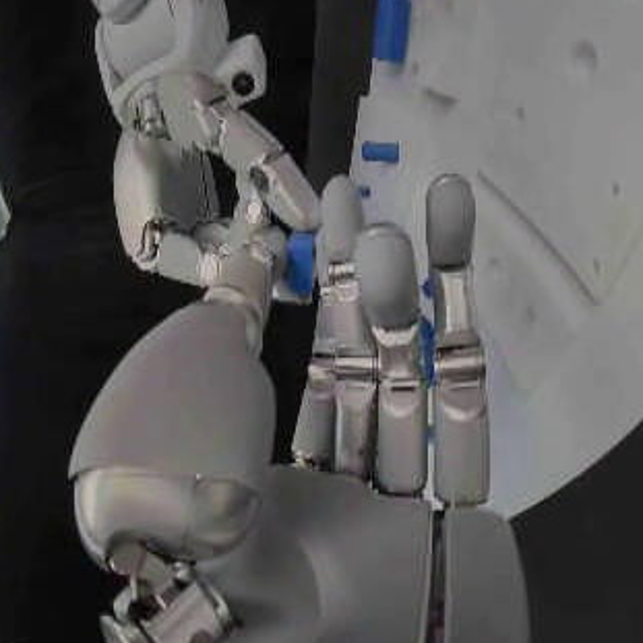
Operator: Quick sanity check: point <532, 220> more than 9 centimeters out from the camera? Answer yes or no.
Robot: Yes
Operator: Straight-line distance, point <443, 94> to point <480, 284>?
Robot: Roughly 12.0 centimeters in a straight line.
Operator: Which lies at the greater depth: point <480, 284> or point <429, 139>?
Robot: Point <429, 139> is the more distant one.
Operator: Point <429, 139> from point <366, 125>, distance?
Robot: They're about 12.3 centimeters apart.
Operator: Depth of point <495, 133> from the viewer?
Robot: It's roughly 14.6 centimeters from the lens.
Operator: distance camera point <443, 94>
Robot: Depth: 18.0 centimeters.
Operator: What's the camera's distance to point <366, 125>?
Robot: 31.2 centimeters, roughly.
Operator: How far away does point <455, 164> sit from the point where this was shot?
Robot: Maybe 19.1 centimeters.
